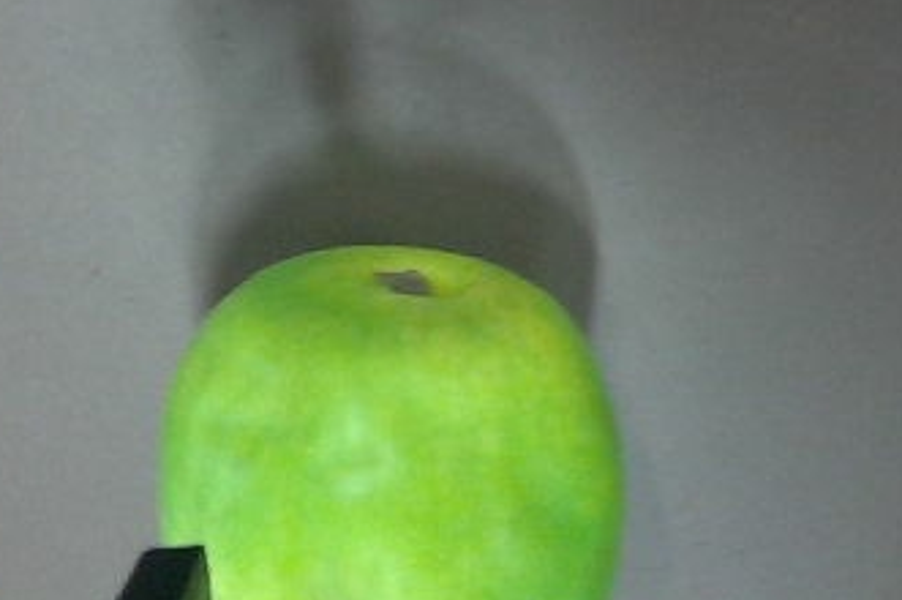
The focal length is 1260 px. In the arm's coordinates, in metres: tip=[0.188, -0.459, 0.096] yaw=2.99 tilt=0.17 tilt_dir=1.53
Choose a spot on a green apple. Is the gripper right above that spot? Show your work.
Green apple: pixel (393, 456)
Where the gripper would land: (557, 359)
Offset right in the image ≈ -0.026 m
Offset up in the image ≈ -0.006 m
Image right, in the arm's axes = (cos(yaw), sin(yaw)) = (cos(2.99), sin(2.99)) = (-0.989, 0.151)
Image up, in the arm's axes = (-sin(yaw), cos(yaw)) = (-0.151, -0.989)
Move = offset right × image right + offset up × image up = -0.026 × (-0.989, 0.151) + (-0.006) × (-0.151, -0.989) = (0.027, 0.002) m
Goal = tip + move = (0.188, -0.459) + (0.027, 0.002) = (0.215, -0.457) m
Distance to move = √(0.027² + 0.002²) = 0.027 m
Lined up (within 0.02 m)? 0.027 ≥ 0.02, so no
